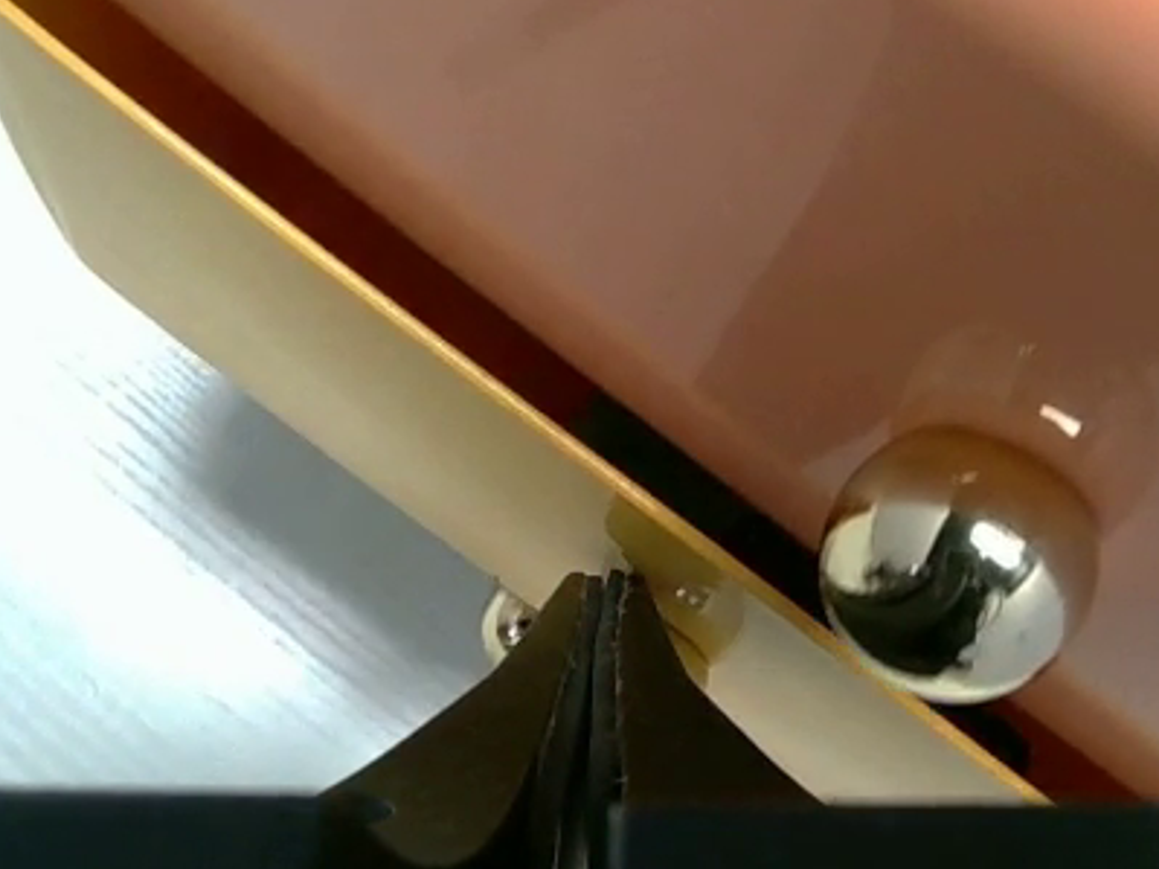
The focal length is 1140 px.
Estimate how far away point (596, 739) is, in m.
0.10
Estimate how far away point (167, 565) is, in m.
0.27
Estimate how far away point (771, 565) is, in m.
0.13
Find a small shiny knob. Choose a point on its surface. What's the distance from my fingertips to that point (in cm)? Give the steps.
Where the fingertips would meet: pixel (603, 603), depth ~ 14.9 cm
Small shiny knob: pixel (957, 553), depth ~ 9.6 cm
Ahead = object depth - fingertip depth = 9.6 - 14.9 = -5.3 cm
Right of the fingertips ~ 3.2 cm
Down from the fingertips ~ -1.0 cm
Straight-line distance = sqrt(ahead**2 + right**2 + down**2) = sqrt((-5.3)**2 + 3.2**2 + (-1.0)**2) = 6.3 cm
